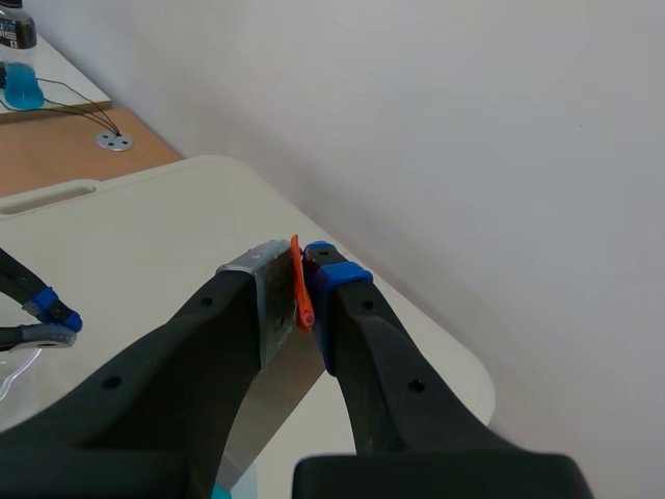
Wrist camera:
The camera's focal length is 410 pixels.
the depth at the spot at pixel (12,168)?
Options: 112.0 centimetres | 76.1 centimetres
76.1 centimetres
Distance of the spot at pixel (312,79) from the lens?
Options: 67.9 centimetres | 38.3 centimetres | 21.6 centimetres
67.9 centimetres
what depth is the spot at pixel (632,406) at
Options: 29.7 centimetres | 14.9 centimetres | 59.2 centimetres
59.2 centimetres
